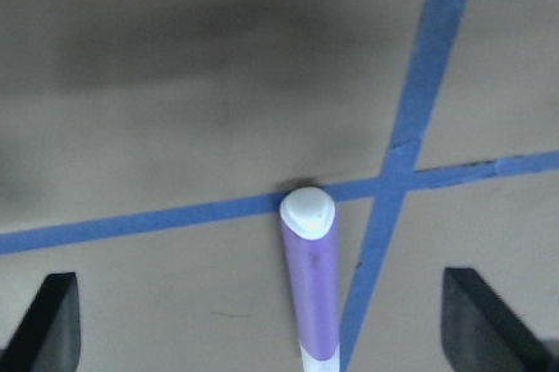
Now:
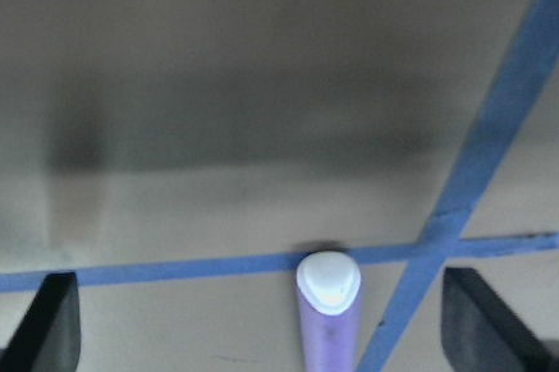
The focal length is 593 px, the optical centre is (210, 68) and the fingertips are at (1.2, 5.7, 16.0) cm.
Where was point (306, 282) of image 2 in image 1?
[289, 215]
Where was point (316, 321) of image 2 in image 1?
[301, 250]
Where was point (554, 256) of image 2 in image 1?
[497, 184]
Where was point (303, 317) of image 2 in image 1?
[289, 252]
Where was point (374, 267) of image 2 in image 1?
[346, 205]
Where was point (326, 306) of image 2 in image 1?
[308, 232]
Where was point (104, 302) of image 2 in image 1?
[109, 257]
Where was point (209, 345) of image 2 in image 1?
[205, 299]
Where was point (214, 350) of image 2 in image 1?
[212, 306]
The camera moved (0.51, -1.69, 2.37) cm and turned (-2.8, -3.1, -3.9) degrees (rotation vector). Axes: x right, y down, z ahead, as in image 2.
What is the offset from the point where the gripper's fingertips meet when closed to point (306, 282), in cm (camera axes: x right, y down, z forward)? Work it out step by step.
In image 1: (289, 215)
Lens distortion: small
Without the rotation = (289, 215) rotated by (2.8, 3.1, 3.9) degrees = (312, 192)
Parallax in y = 192 - 282 = -90 px
Pixels from centre = 192 - 68 = 124 px
Depth = (focal length · move down - pixels from centre · move ahead) / parallax = (593 · (-1.69) - 124 · 2.37) / (-90) = (-1002.17 - 293.88) / (-90) = -1296.05 / (-90) = 14.4 cm
Right of the camera = (x - centre x) · depth / focal length = (306 - 210) · 14.4 / 593 = 2.3 cm
Down from the camera = (y - centre y) · depth / focal length = (282 - 68) · 14.4 / 593 = 5.2 cm
Offset = (right, down, depth) - fingertips = (2.3, 5.2, 14.4) - (1.2, 5.7, 16.0) = (1.1, -0.5, -1.6) cm
Would closing now pinch that exact spot? yes
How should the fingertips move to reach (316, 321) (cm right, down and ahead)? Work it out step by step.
In image 1: (301, 250)
Lens distortion: small
Without the rotation = (301, 250) rotated by (2.8, 3.1, 3.9) degrees = (321, 227)
Parallax in y = 227 - 321 = -94 px
Pixels from centre = 227 - 68 = 159 px
Depth = (focal length · move down - pixels from centre · move ahead) / parallax = (593 · (-1.69) - 159 · 2.37) / (-94) = (-1002.17 - 376.83) / (-94) = -1379 / (-94) = 14.7 cm
Right of the camera = (x - centre x) · depth / focal length = (316 - 210) · 14.7 / 593 = 2.6 cm
Down from the camera = (y - centre y) · depth / focal length = (321 - 68) · 14.7 / 593 = 6.3 cm
Offset = (right, down, depth) - fingertips = (2.6, 6.3, 14.7) - (1.2, 5.7, 16.0) = (1.4, 0.6, -1.3) cm
Would closing now pinch that exact spot? yes
